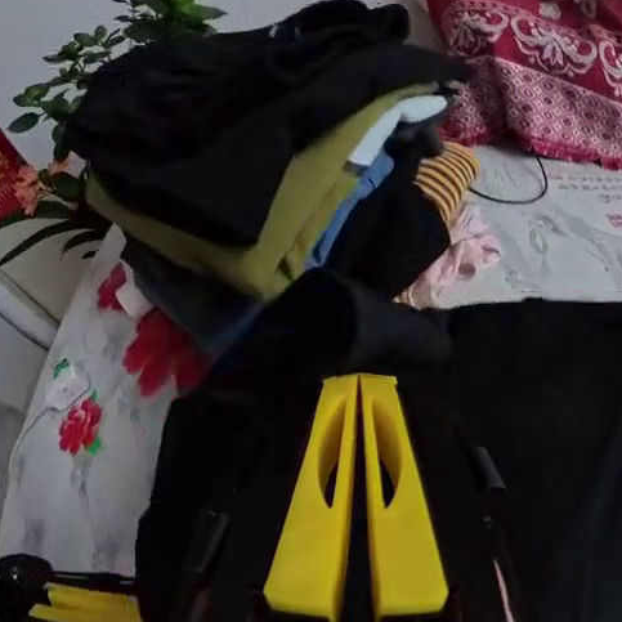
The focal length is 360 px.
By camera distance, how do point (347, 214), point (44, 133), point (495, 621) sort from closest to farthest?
point (495, 621), point (347, 214), point (44, 133)

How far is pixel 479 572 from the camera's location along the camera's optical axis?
5.1 cm

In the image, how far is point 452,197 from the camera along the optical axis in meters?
0.340

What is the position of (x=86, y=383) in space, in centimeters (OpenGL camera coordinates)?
(-29.8, -8.3, -42.6)

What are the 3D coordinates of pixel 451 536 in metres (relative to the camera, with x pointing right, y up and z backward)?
(0.028, -0.044, -0.060)

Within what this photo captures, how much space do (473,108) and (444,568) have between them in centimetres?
65.4

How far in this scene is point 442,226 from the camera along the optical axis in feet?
0.965

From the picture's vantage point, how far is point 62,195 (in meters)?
0.943

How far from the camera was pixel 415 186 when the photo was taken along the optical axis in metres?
0.299

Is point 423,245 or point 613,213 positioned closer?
point 423,245

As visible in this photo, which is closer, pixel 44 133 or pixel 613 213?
pixel 613 213

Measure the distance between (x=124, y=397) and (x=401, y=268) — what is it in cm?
34.6

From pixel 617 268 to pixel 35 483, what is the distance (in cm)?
76.4

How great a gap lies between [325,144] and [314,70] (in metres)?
0.051

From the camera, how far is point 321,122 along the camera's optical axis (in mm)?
216

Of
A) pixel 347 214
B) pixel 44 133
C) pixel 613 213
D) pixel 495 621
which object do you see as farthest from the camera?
pixel 44 133

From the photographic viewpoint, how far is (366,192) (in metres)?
0.285

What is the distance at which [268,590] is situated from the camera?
0.173 feet

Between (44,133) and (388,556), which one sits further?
(44,133)

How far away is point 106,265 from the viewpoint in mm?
606

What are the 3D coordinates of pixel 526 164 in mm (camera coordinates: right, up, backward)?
(325, 243, -494)

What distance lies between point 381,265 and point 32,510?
48.4cm

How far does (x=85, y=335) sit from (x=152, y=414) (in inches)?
8.89
